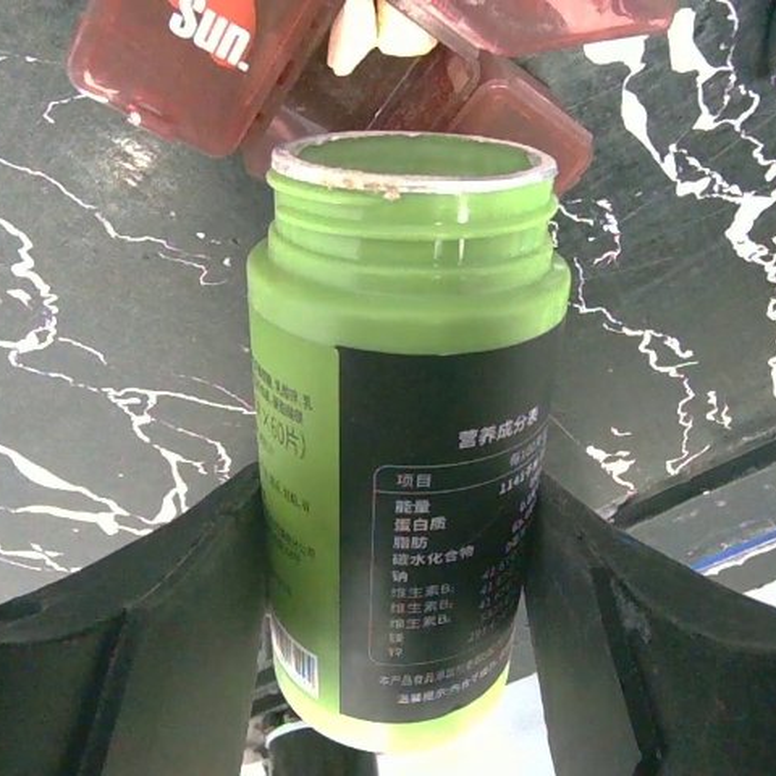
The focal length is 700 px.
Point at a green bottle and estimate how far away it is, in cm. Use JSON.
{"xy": [404, 372], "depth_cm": 9.0}
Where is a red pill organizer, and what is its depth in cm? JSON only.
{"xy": [202, 65], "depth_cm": 10.7}
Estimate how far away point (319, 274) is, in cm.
9.0
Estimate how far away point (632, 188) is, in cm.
16.5
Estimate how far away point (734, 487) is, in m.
0.29
